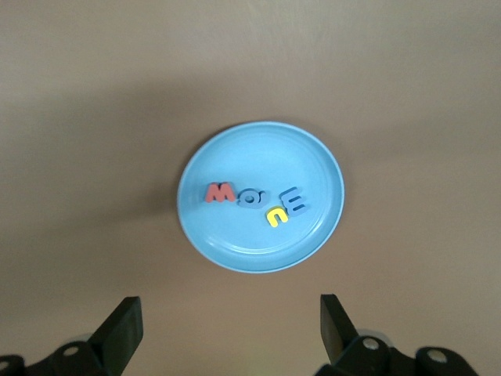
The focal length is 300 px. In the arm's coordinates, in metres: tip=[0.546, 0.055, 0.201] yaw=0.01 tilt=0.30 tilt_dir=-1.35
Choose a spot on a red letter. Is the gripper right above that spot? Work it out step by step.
Red letter: at (221, 191)
Spot straight below the gripper: (228, 169)
Gap right in the picture: about -0.008 m
Gap up in the picture: about -0.025 m
Picture right, in the arm's axes = (cos(yaw), sin(yaw)) = (cos(0.01), sin(0.01)) = (1.000, 0.010)
Picture up, in the arm's axes = (-sin(yaw), cos(yaw)) = (-0.010, 1.000)
Move = gap right * picture right + gap up * picture up = -0.008 * (1.000, 0.010) + (-0.025) * (-0.010, 1.000) = (-0.008, -0.025) m
Goal = tip + move = (0.546, 0.055) + (-0.008, -0.025) = (0.538, 0.030) m
Distance to move = sqrt((-0.008)^2 + (-0.025)^2) = 0.026 m
Lined up (within 0.02 m)? 0.026 >= 0.02, so no
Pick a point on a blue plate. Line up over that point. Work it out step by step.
Blue plate: at (267, 160)
Spot straight below the gripper: (228, 169)
Gap right in the picture: about 0.045 m
Gap up in the picture: about 0.010 m
Picture right, in the arm's axes = (cos(yaw), sin(yaw)) = (cos(0.01), sin(0.01)) = (1.000, 0.010)
Picture up, in the arm's axes = (-sin(yaw), cos(yaw)) = (-0.010, 1.000)
Move = gap right * picture right + gap up * picture up = 0.045 * (1.000, 0.010) + 0.010 * (-0.010, 1.000) = (0.045, 0.010) m
Goal = tip + move = (0.546, 0.055) + (0.045, 0.010) = (0.591, 0.065) m
Distance to move = sqrt(0.045^2 + 0.010^2) = 0.046 m
Lined up before the move (within 0.02 m)? 0.046 >= 0.02, so no
